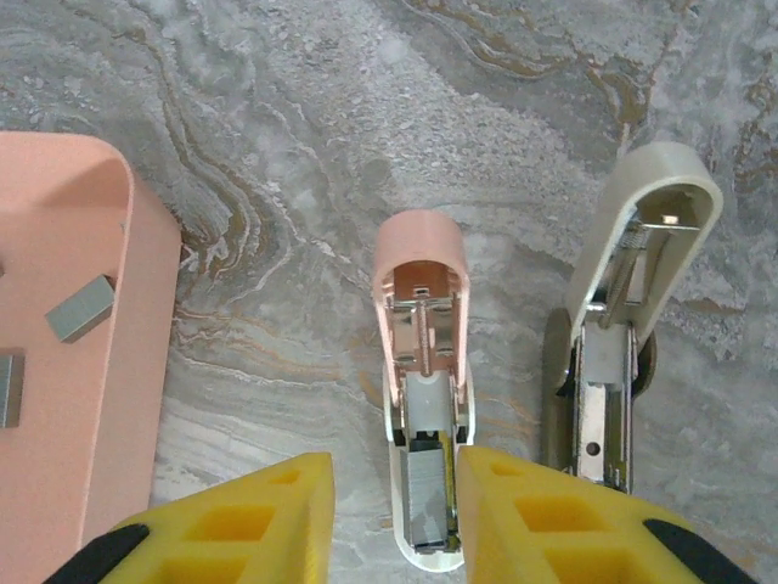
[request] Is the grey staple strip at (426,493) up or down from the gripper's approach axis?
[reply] Down
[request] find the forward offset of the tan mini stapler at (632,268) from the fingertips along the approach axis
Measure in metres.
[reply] Approximately 0.048 m
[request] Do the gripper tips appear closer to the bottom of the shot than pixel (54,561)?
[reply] No
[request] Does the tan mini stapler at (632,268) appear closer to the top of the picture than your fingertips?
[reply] Yes
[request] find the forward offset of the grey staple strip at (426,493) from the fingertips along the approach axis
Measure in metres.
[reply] Approximately 0.033 m
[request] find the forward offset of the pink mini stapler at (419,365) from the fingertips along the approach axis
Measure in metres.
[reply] Approximately 0.048 m
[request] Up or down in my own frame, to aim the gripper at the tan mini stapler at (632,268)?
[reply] Up
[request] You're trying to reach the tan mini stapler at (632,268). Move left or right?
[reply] Right
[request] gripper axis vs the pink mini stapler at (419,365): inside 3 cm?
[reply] Yes
